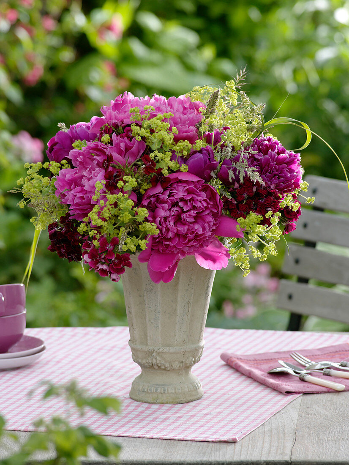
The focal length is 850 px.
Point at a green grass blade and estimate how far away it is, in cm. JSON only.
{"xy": [31, 256], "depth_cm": 130.7}
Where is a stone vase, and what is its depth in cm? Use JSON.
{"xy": [167, 329], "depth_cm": 126.1}
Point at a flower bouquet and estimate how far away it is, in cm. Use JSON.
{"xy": [167, 184], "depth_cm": 116.0}
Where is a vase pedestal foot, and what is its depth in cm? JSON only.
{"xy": [166, 387], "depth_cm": 127.8}
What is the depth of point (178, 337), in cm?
126.6
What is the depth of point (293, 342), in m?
1.592
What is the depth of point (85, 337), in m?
1.611
